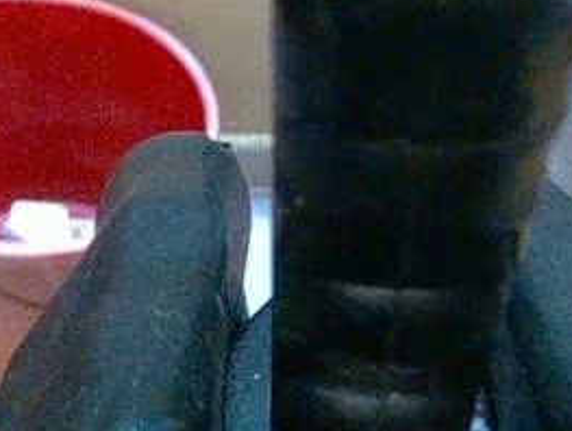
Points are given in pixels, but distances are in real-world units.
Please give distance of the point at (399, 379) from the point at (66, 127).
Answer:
31.2 in
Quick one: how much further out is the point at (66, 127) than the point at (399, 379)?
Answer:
29.8 in
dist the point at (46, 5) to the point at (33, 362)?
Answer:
28.2 in
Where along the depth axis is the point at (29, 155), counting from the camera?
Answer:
33.5 in
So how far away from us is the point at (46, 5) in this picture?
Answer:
28.7 in
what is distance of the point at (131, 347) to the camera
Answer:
2.4 in
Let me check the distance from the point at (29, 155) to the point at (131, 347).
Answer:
32.5 in
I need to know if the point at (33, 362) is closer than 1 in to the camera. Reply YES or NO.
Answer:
NO
